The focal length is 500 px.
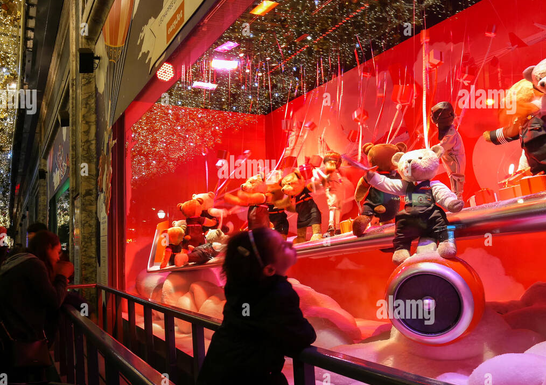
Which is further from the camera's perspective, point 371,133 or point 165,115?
point 165,115

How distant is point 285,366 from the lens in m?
2.96

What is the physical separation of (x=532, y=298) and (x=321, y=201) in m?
2.77

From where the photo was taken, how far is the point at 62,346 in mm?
3653

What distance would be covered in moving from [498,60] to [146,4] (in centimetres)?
297

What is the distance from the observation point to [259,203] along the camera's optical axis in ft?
15.0

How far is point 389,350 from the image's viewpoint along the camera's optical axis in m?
2.48

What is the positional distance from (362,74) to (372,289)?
239 cm

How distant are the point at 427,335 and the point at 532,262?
1.95m

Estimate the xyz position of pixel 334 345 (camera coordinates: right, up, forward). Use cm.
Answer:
(38, -94, 311)

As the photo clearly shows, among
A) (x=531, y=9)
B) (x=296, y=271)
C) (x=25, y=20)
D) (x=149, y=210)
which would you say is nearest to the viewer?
(x=531, y=9)

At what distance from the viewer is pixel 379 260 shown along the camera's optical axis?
15.9 feet

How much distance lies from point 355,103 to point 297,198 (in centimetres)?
179

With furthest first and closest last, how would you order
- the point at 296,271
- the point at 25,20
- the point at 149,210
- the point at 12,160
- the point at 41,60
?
the point at 12,160 > the point at 41,60 > the point at 25,20 > the point at 149,210 > the point at 296,271

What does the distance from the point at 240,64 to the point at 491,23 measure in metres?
2.76

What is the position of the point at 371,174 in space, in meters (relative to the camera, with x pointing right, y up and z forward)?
(0.56, 0.10, 2.91)

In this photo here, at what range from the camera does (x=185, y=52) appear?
3694 millimetres

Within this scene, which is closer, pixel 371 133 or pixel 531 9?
pixel 531 9

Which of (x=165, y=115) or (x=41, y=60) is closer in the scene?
(x=165, y=115)

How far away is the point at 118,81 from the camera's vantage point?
17.3 ft

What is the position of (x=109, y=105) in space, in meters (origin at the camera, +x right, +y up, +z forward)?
(-1.92, 1.02, 5.80)

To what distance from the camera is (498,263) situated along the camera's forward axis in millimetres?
3922

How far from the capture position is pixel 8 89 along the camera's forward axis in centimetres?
1177
